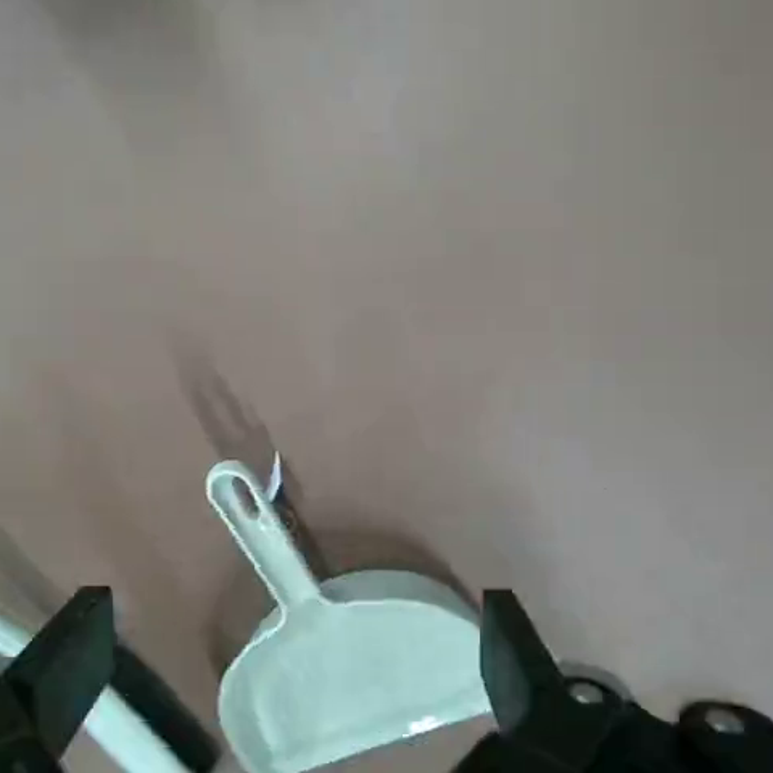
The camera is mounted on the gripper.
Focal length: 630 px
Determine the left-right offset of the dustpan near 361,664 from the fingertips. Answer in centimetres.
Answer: That's 2.5 cm to the right.
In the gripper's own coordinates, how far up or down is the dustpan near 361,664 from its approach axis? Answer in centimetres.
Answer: Move the gripper 20.9 cm down.
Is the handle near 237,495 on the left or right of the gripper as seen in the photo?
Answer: Left, no doubt.
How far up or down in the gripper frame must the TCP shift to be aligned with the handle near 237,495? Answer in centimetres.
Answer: It's 4.7 cm down.
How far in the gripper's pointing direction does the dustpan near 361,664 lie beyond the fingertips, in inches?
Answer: I'd say 12.7 in.
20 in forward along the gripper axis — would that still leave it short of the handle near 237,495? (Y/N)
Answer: N.
